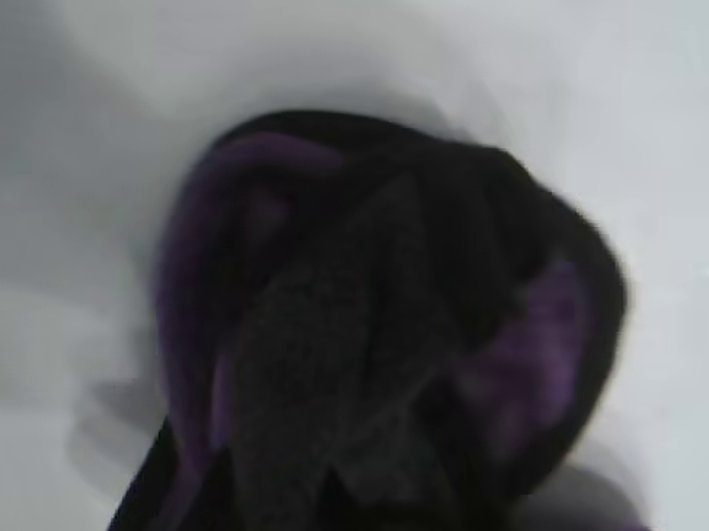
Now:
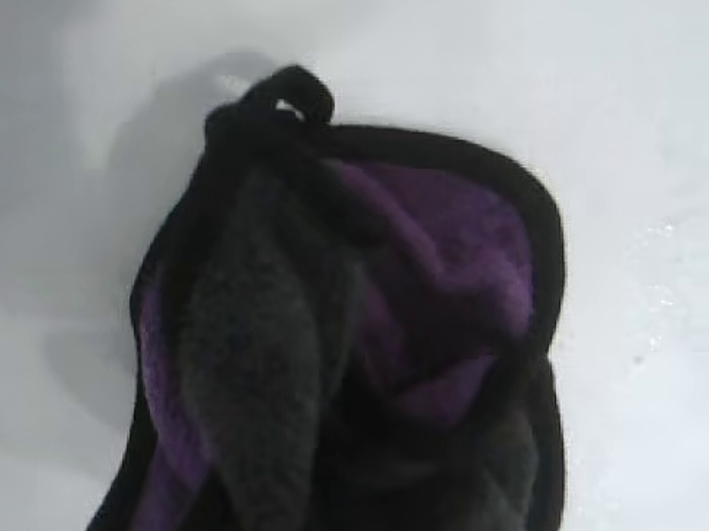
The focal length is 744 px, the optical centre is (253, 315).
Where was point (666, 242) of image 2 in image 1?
out of view
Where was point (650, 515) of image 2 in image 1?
out of view
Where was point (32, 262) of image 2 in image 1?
[35, 239]
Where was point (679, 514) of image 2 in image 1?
out of view
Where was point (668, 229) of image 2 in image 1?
out of view
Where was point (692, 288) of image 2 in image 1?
out of view
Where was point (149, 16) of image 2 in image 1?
out of view
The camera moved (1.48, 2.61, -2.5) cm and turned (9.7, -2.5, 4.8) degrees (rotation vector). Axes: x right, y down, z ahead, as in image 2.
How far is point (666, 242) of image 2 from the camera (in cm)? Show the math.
Match in image 1: out of view, so can't triangulate
Estimated depth ≈ 16.1 cm
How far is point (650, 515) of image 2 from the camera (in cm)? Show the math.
Match in image 1: out of view, so can't triangulate
Estimated depth ≈ 17.1 cm
